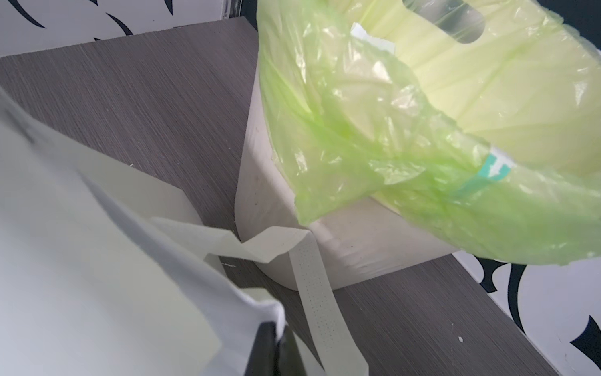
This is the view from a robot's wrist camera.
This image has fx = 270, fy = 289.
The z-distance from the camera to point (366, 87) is 10 cm.
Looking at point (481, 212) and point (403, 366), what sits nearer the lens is point (481, 212).
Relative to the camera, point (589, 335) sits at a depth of 42 cm.
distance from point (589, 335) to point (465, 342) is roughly 18 cm
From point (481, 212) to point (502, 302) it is 50 cm.
